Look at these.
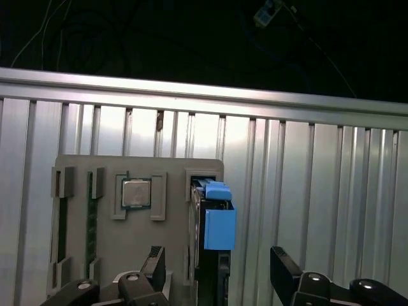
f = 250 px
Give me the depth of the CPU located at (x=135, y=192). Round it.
Roughly 0.30 m.
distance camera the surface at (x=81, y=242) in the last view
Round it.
Roughly 0.30 m.
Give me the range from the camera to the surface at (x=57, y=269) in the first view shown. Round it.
Roughly 0.28 m.
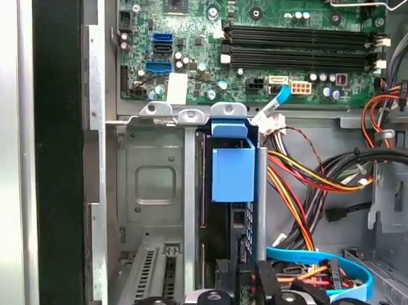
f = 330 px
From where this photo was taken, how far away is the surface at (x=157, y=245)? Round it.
Roughly 0.31 m.
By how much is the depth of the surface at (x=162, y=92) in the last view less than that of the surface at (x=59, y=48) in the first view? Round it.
0.88 m.
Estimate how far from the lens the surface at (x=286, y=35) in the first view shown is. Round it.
Roughly 1.21 m.
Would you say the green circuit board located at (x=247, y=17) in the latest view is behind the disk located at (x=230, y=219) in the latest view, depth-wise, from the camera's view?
Yep.
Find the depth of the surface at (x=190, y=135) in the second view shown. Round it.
Roughly 0.16 m.
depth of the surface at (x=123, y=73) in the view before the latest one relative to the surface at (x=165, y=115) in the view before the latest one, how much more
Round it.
Roughly 0.85 m.
